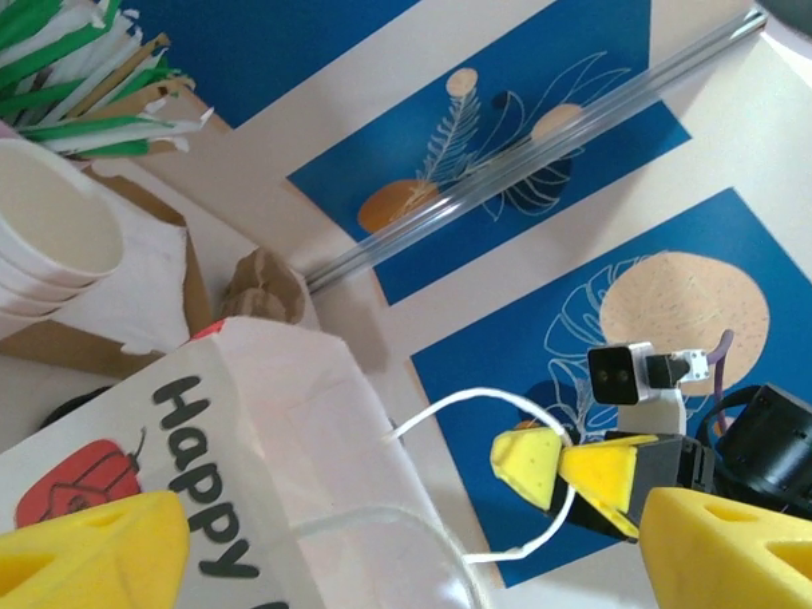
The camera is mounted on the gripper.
> Along the camera's depth axis, is the white paper cup near (43, 213) closer or farther than the paper bag near (248, 458)?
A: farther B: closer
A
> Quick check: is the hand left or right of the white paper cup near (43, 213) in the frame?
A: left B: right
B
> Looking from the paper bag near (248, 458) in the image, is the white paper cup near (43, 213) up or down?
A: up B: down
A
> Which lateral direction increases the gripper's distance from the paper bag near (248, 458)?
A: right B: left
A
